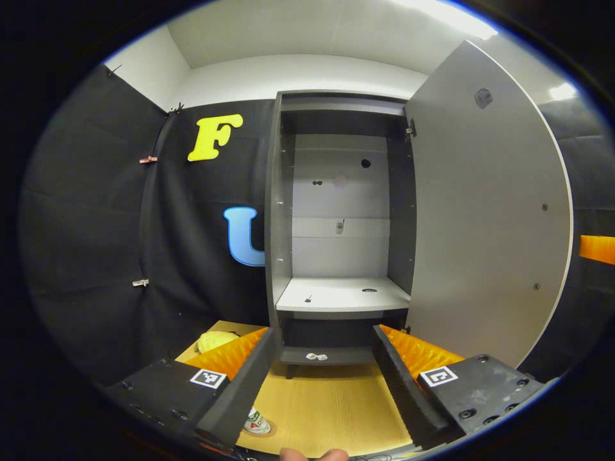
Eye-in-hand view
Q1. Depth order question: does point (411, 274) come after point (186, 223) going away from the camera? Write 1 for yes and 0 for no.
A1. 0

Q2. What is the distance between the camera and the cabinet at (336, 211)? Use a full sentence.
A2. From the viewpoint of this photo, the cabinet at (336, 211) is 71.0 centimeters away.

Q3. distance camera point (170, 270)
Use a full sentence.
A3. The range from the camera to point (170, 270) is 86.1 centimeters.

